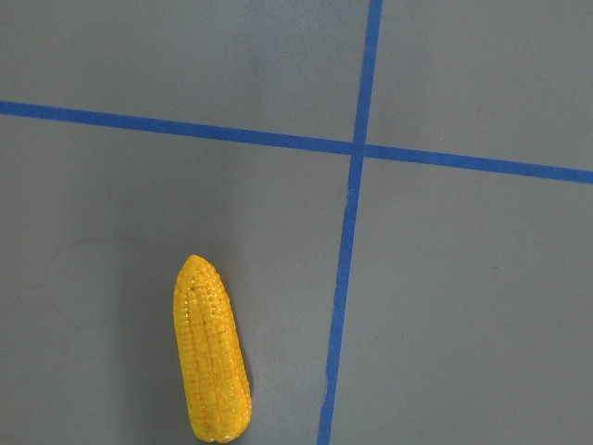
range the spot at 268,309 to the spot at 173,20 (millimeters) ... 234
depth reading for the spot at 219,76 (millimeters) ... 329
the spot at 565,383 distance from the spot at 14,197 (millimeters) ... 465
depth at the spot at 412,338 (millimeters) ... 344
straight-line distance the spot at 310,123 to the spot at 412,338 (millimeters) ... 190
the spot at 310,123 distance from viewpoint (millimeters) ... 333
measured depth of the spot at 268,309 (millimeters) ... 338
